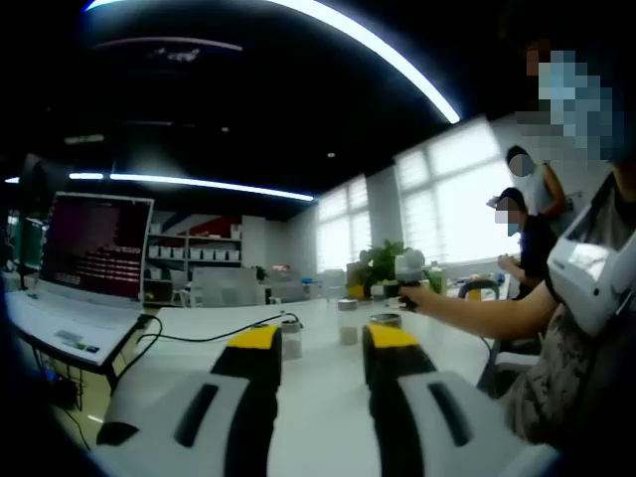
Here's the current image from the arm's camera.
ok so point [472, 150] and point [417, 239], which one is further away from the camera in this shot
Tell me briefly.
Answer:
Point [417, 239] sits farther back.
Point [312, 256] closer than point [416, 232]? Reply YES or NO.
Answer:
NO
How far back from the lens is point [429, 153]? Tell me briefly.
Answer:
I'd estimate 2.54 meters.
